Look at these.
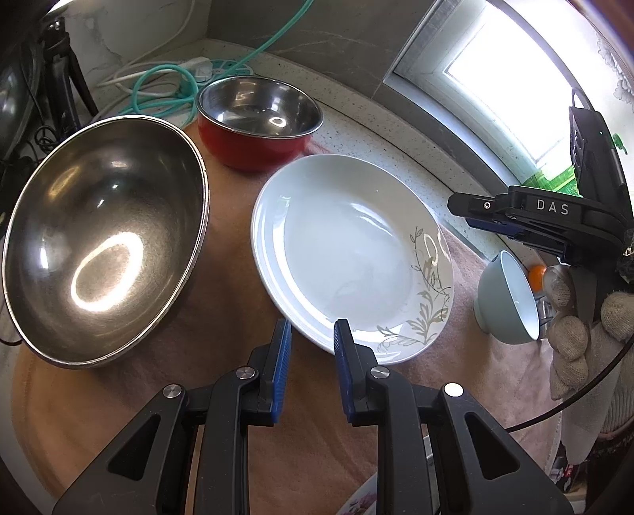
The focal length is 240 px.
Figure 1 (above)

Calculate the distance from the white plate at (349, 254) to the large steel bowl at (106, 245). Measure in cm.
Around 19.6 centimetres.
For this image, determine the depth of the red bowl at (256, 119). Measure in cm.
Around 20.3 centimetres.
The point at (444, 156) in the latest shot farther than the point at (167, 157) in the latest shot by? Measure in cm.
Around 22.2 centimetres.
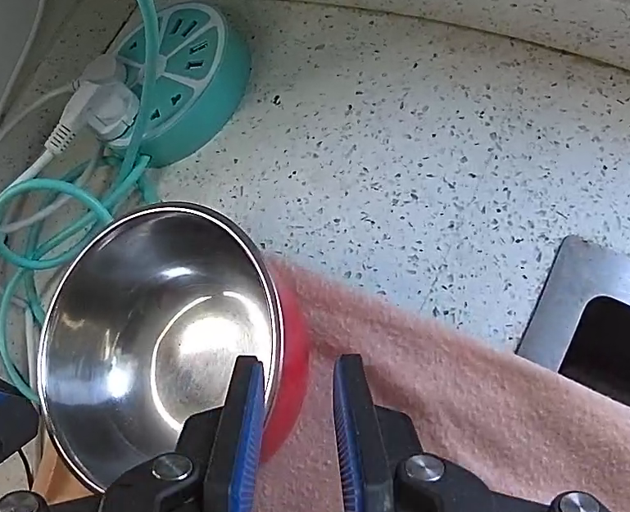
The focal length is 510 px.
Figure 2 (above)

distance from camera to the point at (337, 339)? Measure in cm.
Around 19.7 centimetres.
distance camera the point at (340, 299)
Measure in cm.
Around 20.1 centimetres.
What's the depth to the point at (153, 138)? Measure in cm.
Around 28.6 centimetres.
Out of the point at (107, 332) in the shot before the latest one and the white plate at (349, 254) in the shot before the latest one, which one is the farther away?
The white plate at (349, 254) in the shot before the latest one.
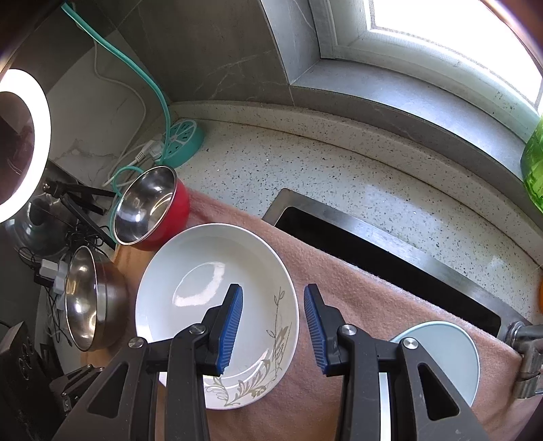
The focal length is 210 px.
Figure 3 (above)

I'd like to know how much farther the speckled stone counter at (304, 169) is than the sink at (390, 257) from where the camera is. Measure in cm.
Around 7.3 centimetres.
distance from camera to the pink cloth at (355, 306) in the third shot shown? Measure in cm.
Around 16.6 centimetres.
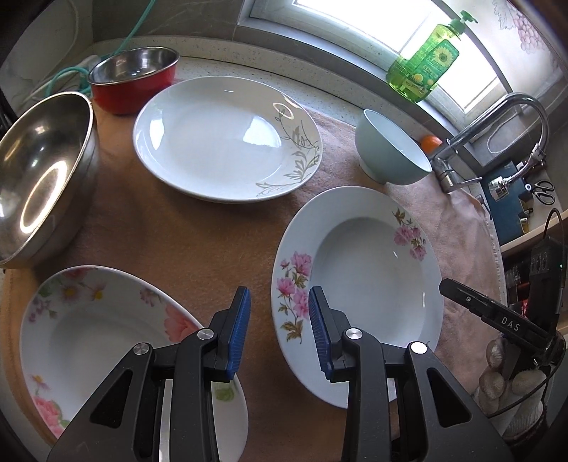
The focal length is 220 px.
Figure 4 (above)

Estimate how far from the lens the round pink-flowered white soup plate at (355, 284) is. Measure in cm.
Around 18.4 centimetres.
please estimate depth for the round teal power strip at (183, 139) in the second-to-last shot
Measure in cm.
Around 33.9 centimetres.
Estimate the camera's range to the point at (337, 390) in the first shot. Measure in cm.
Around 15.6 centimetres.
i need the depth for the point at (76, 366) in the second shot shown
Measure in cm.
Around 18.5 centimetres.
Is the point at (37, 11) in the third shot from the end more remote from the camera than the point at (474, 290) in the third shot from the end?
Yep.
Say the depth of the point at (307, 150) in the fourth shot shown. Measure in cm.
Around 20.8 centimetres.
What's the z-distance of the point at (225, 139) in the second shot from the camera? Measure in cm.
Around 30.0 centimetres.
